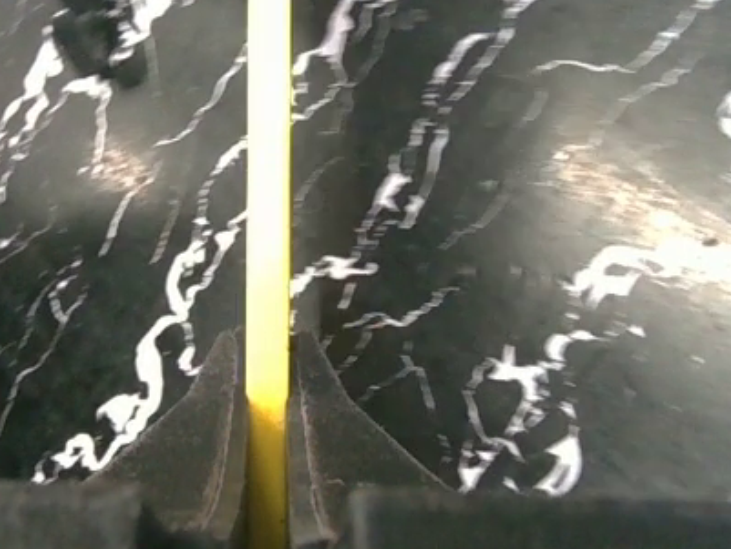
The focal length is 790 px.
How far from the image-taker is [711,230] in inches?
11.67

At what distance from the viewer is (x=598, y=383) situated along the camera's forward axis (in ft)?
1.00

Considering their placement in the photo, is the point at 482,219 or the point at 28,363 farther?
the point at 28,363

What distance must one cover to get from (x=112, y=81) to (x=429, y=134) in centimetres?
16.3

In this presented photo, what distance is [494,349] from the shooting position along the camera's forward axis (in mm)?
318

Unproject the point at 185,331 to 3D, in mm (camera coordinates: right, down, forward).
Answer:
(-84, 26, 360)

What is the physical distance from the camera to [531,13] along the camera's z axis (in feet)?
1.04

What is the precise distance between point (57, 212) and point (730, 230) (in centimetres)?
29.8

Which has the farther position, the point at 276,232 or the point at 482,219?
the point at 482,219

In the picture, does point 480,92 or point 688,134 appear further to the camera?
point 480,92

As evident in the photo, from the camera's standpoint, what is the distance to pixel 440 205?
12.84 inches

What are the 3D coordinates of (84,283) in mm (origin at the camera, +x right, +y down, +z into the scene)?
(-138, 5, 377)

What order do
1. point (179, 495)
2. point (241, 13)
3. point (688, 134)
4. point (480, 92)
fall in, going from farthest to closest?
point (241, 13) > point (480, 92) > point (688, 134) > point (179, 495)

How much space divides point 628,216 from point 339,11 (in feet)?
0.48

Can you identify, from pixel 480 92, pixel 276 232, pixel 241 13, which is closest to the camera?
pixel 276 232

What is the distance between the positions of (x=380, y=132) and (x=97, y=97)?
0.488ft

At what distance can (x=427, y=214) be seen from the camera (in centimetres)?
32.8

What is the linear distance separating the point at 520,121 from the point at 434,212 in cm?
4.9

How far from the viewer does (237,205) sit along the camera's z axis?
354 mm

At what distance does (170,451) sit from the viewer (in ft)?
0.29

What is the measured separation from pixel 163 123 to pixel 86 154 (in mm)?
46

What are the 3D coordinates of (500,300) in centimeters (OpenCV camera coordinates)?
(5.2, 1.0, 31.8)

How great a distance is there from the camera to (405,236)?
0.33 meters
